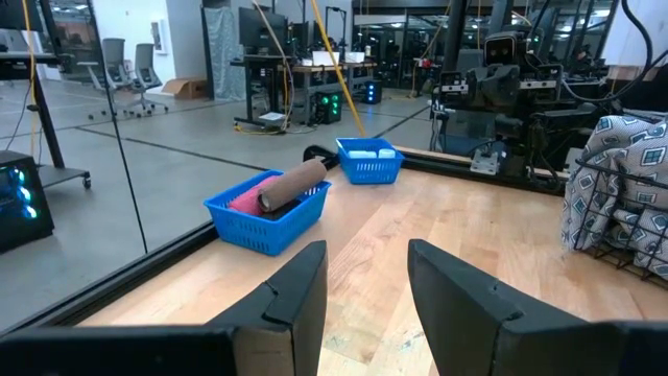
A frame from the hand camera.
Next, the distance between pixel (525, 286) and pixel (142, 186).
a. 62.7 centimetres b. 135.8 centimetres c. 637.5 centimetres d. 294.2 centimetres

d. 294.2 centimetres

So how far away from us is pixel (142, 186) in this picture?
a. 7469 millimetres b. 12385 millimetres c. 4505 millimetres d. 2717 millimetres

d. 2717 millimetres

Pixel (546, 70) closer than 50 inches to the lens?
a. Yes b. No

a. Yes

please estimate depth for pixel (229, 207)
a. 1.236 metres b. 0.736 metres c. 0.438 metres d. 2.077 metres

c. 0.438 metres

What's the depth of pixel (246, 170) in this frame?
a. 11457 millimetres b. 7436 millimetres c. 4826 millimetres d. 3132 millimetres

d. 3132 millimetres

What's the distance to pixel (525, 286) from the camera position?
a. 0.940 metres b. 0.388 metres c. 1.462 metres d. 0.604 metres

b. 0.388 metres

